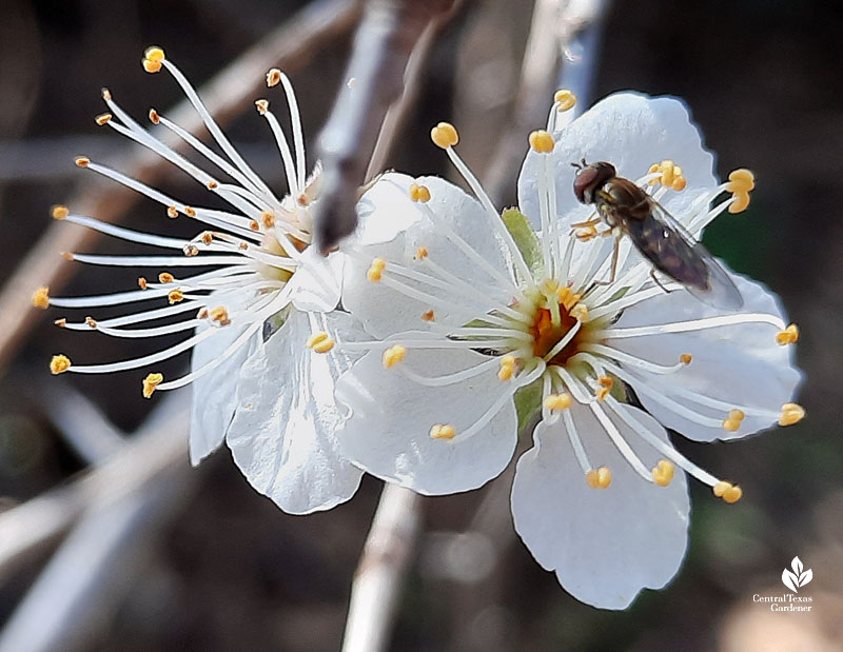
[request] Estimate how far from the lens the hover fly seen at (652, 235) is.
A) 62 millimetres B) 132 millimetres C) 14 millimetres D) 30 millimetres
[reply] A
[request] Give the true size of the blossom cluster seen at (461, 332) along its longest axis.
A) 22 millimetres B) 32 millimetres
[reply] B
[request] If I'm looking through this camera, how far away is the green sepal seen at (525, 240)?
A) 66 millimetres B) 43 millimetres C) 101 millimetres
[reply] A
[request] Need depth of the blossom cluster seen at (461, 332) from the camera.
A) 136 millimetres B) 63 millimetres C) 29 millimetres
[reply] B
